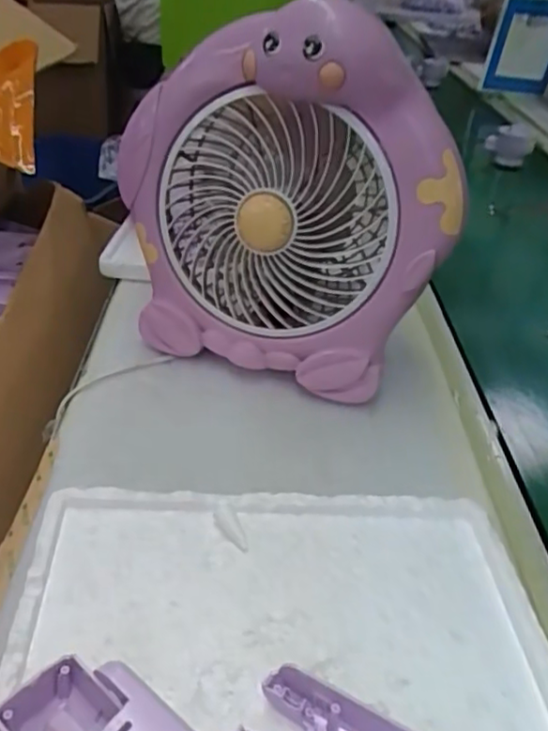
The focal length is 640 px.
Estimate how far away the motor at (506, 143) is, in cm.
105.4
